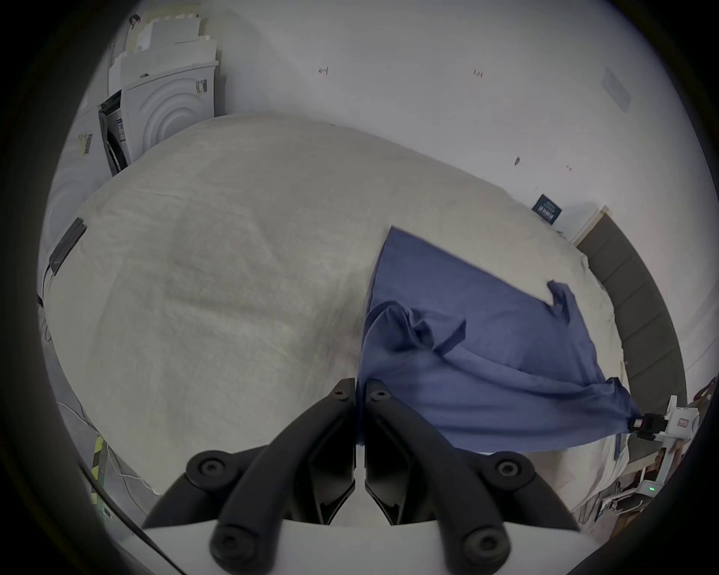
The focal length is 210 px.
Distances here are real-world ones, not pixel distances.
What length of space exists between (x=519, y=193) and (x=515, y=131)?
1.038 ft

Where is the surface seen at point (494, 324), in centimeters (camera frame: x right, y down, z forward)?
(21.6, 5.9, 29.6)

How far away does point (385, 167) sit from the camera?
52.4 cm

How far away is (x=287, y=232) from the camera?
301 millimetres

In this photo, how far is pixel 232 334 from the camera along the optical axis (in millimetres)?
202

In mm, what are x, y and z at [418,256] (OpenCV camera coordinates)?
(92, -50, 330)

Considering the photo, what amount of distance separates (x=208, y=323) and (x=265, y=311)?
7.1cm

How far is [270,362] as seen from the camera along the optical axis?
199 mm

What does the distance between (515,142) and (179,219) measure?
3.941 ft

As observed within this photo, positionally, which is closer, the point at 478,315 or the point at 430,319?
the point at 430,319

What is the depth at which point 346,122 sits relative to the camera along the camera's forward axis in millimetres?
800

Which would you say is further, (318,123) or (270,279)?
(318,123)

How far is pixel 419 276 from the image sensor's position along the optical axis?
0.306m

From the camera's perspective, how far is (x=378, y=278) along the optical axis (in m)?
0.289

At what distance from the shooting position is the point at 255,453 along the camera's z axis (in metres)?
0.053

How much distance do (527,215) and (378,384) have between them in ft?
3.306

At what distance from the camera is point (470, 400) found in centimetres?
22.2

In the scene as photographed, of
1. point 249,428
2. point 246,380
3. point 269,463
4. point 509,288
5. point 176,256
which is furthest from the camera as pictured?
point 509,288

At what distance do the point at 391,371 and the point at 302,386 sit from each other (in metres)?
0.097

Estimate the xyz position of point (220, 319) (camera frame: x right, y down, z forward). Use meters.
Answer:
(-0.159, 0.036, 0.206)

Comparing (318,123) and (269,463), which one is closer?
(269,463)

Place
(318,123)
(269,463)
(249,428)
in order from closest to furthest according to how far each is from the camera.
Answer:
(269,463), (249,428), (318,123)

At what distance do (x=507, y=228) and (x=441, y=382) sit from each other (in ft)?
1.765
